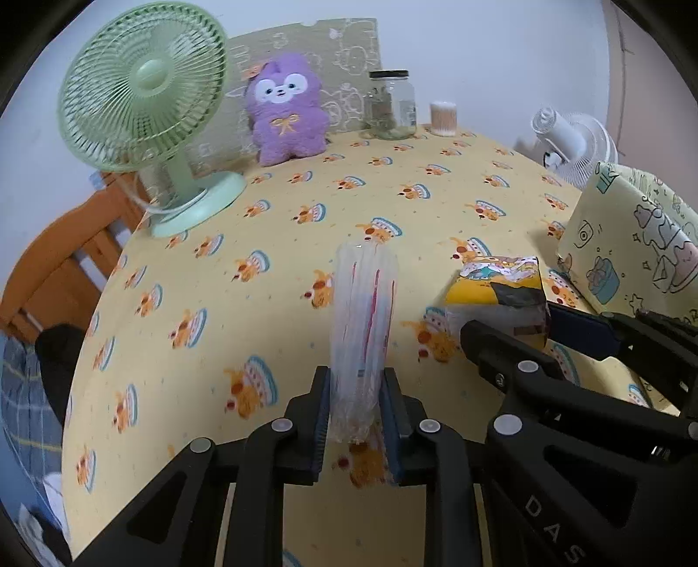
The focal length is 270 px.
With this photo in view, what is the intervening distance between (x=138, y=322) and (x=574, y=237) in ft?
1.259

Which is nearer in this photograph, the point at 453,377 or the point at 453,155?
the point at 453,377

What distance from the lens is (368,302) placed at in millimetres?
128

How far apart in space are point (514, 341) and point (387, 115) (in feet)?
1.559

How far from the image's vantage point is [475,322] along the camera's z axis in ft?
0.364

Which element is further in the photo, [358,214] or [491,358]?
[358,214]

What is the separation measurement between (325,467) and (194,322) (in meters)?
0.151

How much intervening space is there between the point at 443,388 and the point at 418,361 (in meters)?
0.022

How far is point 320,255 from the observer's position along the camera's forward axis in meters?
0.222

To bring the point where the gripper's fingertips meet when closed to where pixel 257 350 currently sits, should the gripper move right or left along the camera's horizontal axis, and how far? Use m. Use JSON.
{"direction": "left", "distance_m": 0.062}

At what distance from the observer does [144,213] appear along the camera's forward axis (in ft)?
1.409

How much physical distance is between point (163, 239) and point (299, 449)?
0.371m

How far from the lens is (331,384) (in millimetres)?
110

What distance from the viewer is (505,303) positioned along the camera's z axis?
104 millimetres

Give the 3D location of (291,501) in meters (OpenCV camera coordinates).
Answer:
(-0.030, 0.097, 0.105)

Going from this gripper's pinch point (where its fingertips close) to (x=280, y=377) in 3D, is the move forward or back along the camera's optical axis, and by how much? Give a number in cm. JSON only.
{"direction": "forward", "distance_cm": 2.2}

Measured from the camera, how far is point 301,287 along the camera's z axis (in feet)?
0.654

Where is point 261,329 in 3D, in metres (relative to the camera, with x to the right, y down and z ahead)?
(-0.063, 0.017, 0.178)

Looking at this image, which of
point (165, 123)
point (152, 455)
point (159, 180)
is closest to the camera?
point (152, 455)

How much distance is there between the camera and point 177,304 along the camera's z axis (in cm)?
20.8

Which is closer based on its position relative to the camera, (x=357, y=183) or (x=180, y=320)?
(x=180, y=320)

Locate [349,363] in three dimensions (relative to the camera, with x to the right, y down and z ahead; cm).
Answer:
(-0.1, 2.5, 11.4)

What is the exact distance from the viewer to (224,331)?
0.180 meters

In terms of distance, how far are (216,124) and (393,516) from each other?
0.623 meters

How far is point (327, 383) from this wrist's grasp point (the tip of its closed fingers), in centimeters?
2.7

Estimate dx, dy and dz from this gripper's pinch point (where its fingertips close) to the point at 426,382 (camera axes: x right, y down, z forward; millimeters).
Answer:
(41, 8, 9)

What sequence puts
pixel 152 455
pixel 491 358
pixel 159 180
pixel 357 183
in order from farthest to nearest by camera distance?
pixel 159 180
pixel 357 183
pixel 152 455
pixel 491 358
